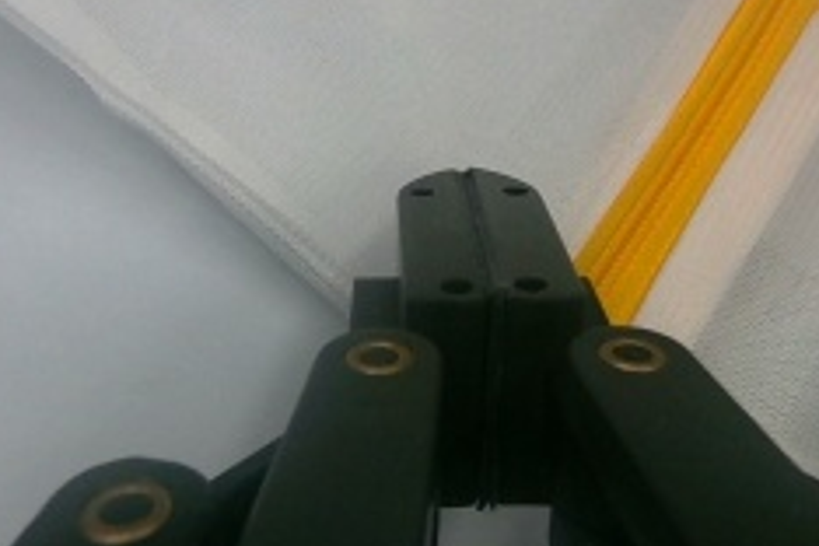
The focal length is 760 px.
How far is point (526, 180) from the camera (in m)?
0.114
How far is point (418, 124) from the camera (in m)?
0.118
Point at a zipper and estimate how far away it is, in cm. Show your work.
Location: (740, 54)
Edge pixels: (710, 49), (767, 83)
Size in the image = √((767 - 710)² + (83 - 49)²) = 66 px
True size ≈ 1.1 cm
Distance = focal length × true size / size in the image = 760 × 1.1 / 66 = 12.7 cm
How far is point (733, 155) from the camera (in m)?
0.115
